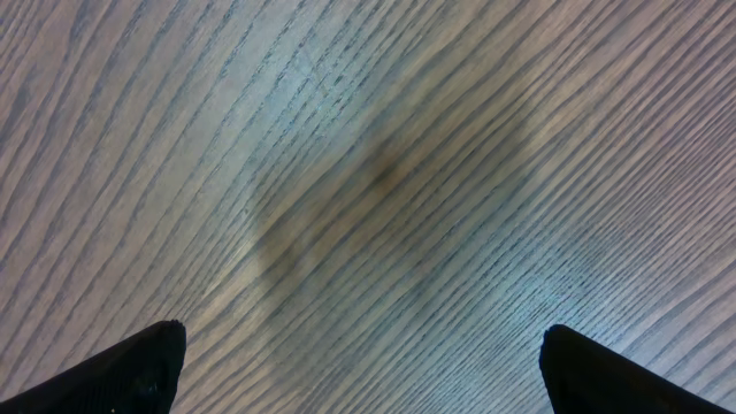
Is the spot at pixel x=713, y=125 in excess of 5 in from the lens? yes
From where this photo was taken, how far away is the spot at pixel x=650, y=328? 6.9 in
Which sits further from the lens, the spot at pixel x=626, y=155 or the spot at pixel x=305, y=377? the spot at pixel x=305, y=377
depth of the spot at pixel x=513, y=69 6.1 in
If I'm looking through this camera, how far away is the spot at pixel x=273, y=40? 6.2 in
Find the depth of the spot at pixel x=161, y=173. 6.7 in
Using depth, how far is the spot at pixel x=626, y=155 from the spot at pixel x=650, y=328? 3.3 in
